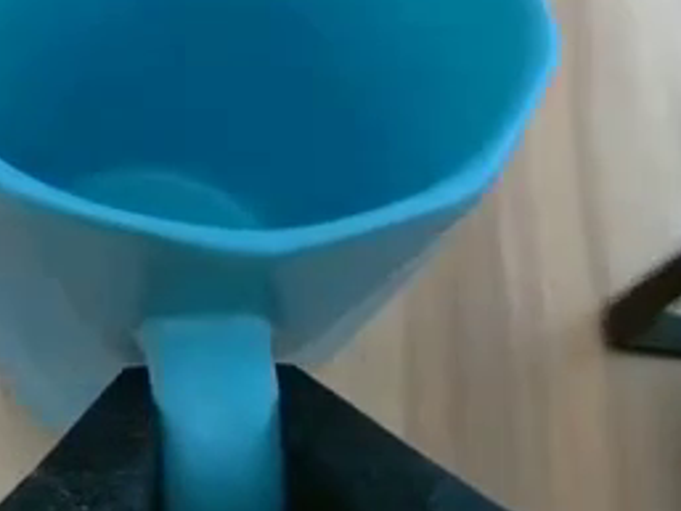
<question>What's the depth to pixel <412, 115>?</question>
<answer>Around 145 millimetres.</answer>
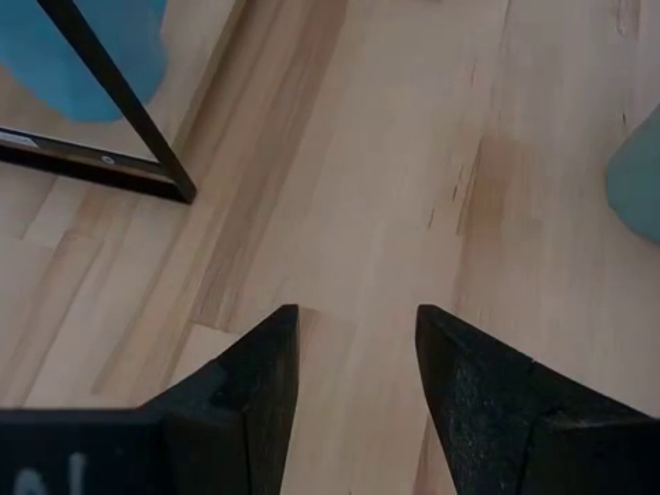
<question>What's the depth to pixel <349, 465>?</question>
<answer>Around 224 millimetres.</answer>
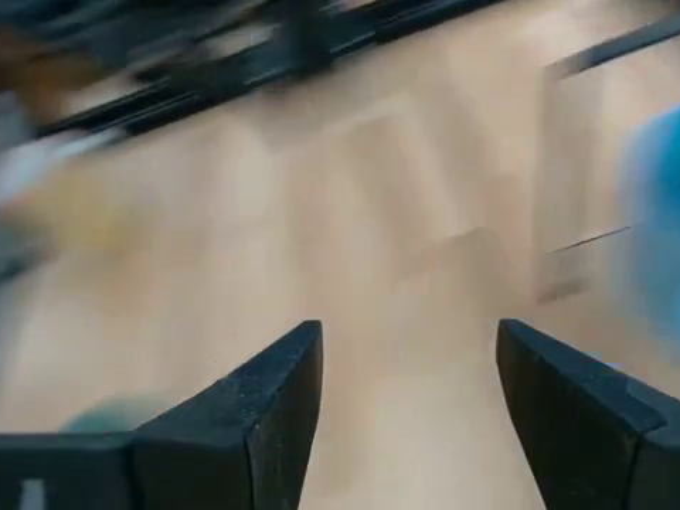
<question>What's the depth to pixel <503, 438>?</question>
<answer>Around 270 millimetres.</answer>
